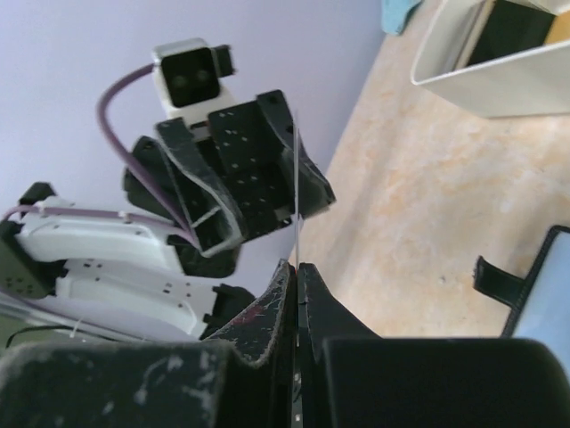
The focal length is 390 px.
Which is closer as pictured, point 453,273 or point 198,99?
point 198,99

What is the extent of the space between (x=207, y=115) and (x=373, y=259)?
0.28m

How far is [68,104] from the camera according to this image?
77.6 cm

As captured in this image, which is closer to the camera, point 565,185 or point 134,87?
point 565,185

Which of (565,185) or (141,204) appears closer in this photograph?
(565,185)

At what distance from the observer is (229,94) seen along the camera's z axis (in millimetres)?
313

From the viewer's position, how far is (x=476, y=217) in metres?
0.32

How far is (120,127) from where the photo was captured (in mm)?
798

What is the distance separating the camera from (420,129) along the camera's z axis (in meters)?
0.48

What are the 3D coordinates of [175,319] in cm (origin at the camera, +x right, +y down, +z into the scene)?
(-14.9, 14.5, 53.9)

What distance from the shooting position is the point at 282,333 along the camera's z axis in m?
0.08

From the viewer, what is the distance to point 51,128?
780 mm

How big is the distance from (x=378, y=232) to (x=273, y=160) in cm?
25.5

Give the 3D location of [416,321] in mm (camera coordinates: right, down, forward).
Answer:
(122, 99, 348)

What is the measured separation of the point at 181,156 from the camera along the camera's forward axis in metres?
0.26

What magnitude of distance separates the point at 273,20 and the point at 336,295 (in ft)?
1.91

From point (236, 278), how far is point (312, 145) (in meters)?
0.35
